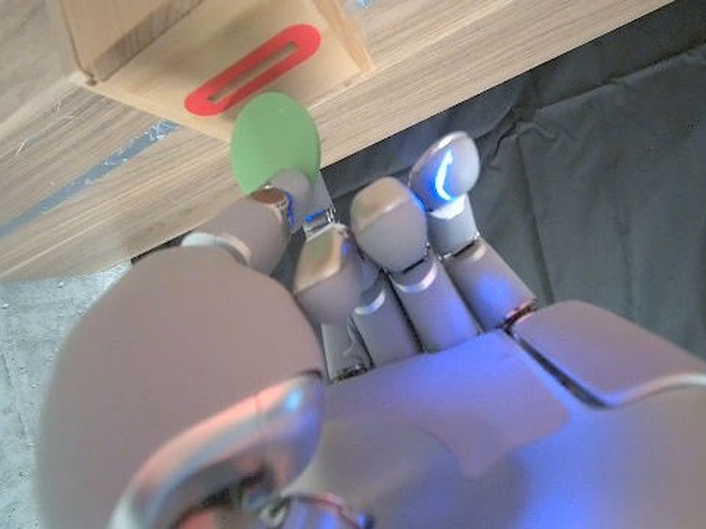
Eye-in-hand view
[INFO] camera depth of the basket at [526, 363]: No basket in view.
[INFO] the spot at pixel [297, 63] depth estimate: 15 cm.
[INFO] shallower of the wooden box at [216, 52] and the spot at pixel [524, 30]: The wooden box at [216, 52].
